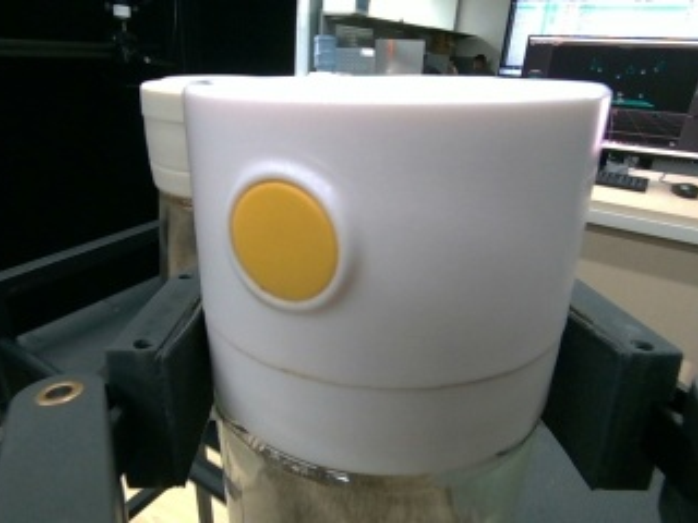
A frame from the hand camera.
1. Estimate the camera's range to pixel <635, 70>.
267.0 centimetres.
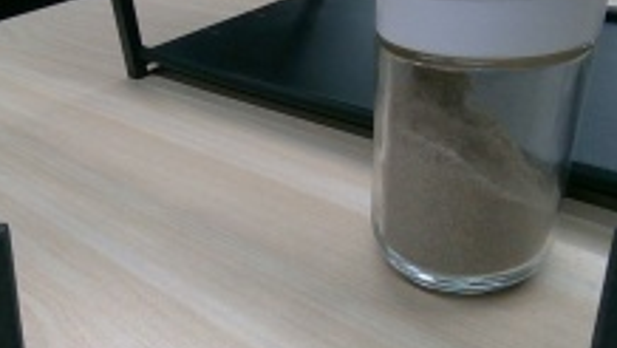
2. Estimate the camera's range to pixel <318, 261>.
21.1 centimetres.
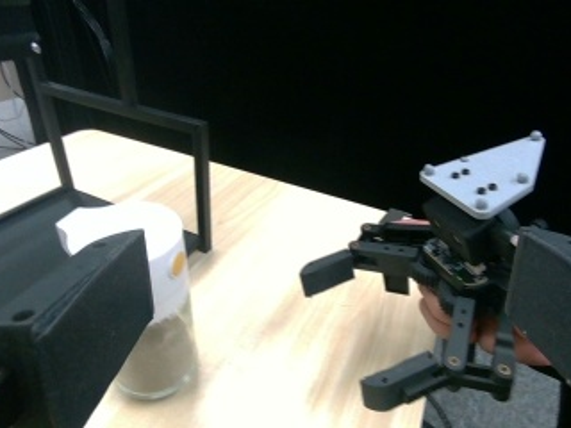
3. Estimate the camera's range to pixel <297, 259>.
39.2 centimetres.
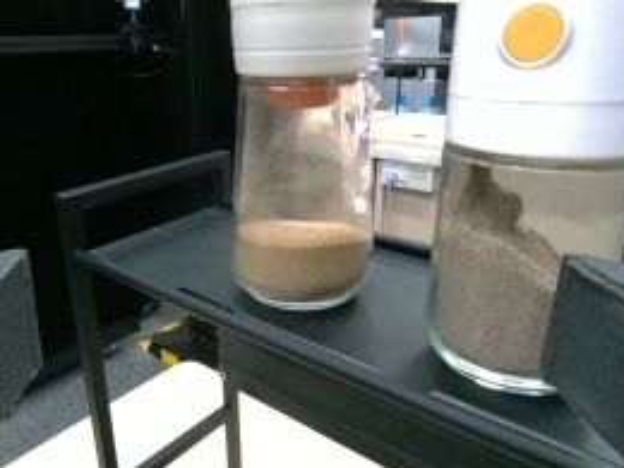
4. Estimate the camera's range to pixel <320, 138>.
19.1 centimetres.
